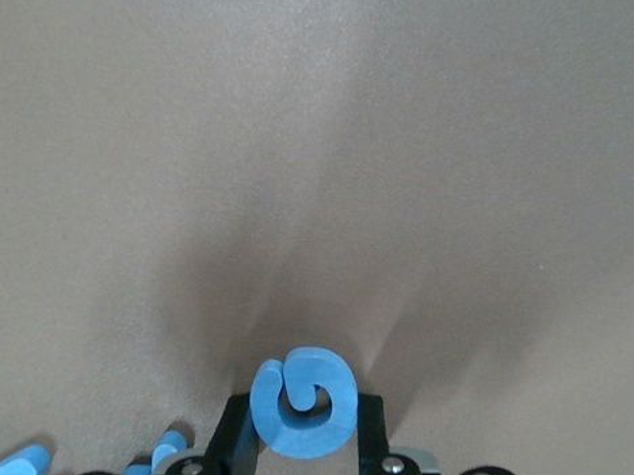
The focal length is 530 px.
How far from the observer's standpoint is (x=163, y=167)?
0.147 m

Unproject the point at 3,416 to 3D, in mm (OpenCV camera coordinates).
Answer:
(-93, 53, 159)

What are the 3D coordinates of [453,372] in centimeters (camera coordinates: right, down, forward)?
(4.1, 4.1, 15.5)

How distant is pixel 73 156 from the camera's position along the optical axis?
0.147m

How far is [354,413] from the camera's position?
0.151 metres

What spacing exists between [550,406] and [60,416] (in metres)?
0.148

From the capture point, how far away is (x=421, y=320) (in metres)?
0.153

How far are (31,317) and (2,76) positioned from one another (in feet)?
0.222

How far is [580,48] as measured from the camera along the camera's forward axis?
141 mm

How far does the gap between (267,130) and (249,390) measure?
0.250 feet

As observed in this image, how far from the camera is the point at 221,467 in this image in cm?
12.2

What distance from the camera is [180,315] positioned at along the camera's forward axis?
6.06 inches

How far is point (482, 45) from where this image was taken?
0.141 m

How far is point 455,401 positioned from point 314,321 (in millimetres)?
49

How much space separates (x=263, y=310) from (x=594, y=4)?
0.126 m

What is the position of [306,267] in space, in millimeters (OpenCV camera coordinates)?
(-3, 9, 151)

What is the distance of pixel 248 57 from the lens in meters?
0.143

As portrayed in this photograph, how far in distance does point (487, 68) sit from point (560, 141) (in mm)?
29
